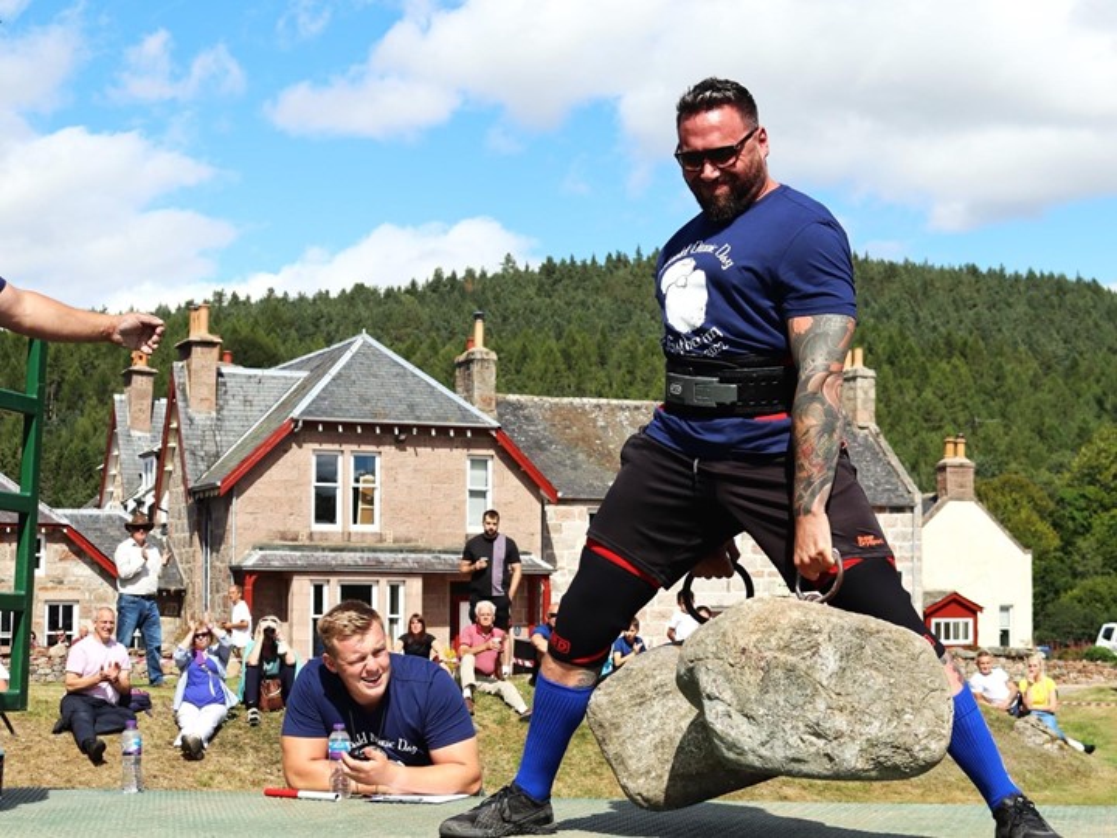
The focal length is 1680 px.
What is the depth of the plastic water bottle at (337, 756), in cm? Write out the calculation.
Opposite edges: (339, 723), (339, 798)
Real size: about 28.2 cm
Size in the image = 798 - 723 = 75 px
Depth = focal length * real size / size in the image = 1680 * 28.2 / 75 = 631.7 cm
